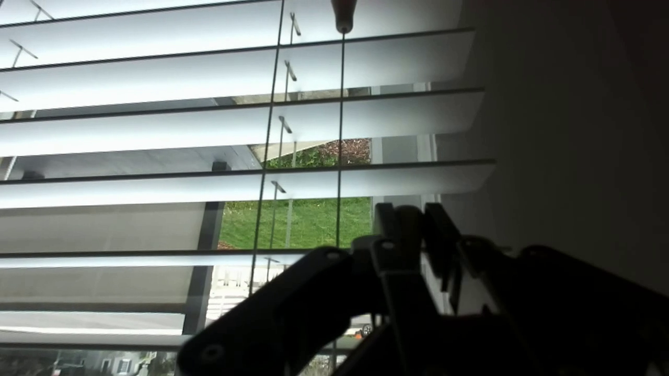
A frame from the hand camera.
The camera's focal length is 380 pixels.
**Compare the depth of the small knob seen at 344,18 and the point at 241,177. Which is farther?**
The small knob seen at 344,18.

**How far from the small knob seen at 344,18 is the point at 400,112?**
74 mm.

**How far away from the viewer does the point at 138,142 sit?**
241 mm.

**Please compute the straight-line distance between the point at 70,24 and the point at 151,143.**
135 mm.

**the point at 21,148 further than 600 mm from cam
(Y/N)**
N.

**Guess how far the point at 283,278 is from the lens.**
109 mm.

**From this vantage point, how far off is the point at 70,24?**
287 mm.

